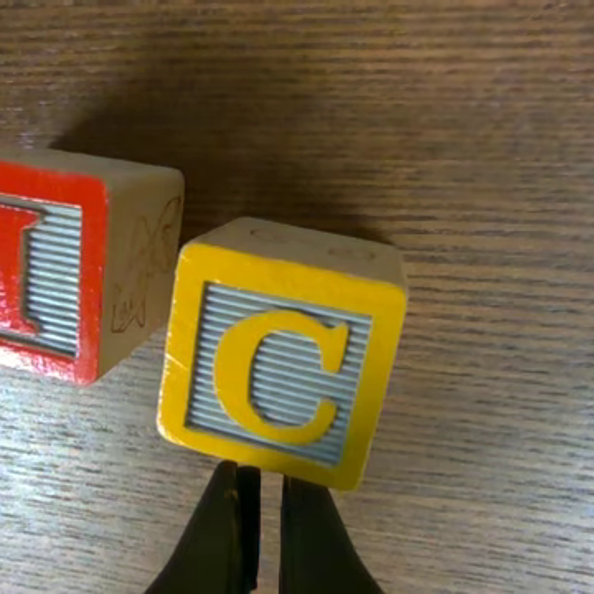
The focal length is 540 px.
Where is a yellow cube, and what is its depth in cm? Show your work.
Location: (289, 291)
Opposite edges: (171, 322), (388, 372)
Apparent size = sqrt((388 - 171)**2 + (372 - 322)**2) = 223 px
Actual size ~ 3.0 cm
Distance from the camera = focal length * actual size / apparent size = 540 * 3.0 / 223 = 7.3 cm
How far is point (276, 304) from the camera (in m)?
0.07
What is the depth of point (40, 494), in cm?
12.6
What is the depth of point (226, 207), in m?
0.10
